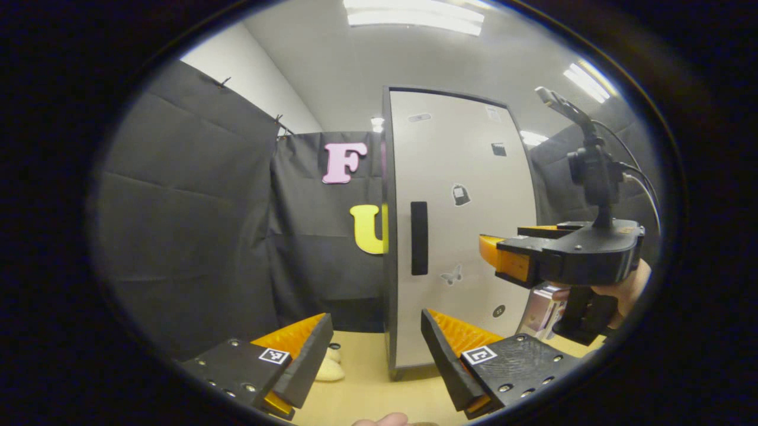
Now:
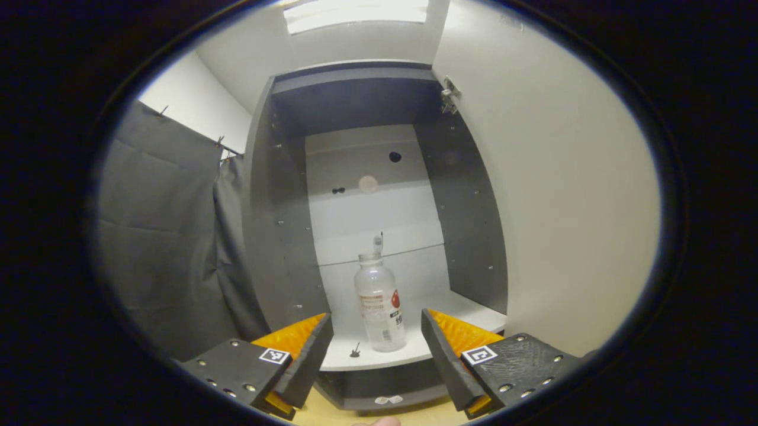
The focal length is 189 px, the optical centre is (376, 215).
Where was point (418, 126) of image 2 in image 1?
hidden
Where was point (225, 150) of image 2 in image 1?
[282, 128]
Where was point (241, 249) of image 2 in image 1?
[296, 221]
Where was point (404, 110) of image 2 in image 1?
hidden
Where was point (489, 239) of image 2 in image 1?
hidden
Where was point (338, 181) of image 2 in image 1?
hidden
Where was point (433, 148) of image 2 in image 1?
hidden
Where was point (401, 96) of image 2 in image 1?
hidden
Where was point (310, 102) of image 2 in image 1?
hidden
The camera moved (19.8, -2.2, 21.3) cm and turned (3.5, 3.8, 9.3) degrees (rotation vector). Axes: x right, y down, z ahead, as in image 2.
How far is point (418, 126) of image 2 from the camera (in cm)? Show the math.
Match in image 1: hidden, so can't triangulate
Estimated depth: about 55.7 cm
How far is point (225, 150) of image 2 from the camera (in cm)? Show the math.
Match in image 1: (282, 128)
Lens distortion: too large to triangulate
Estimated depth: about 105.0 cm
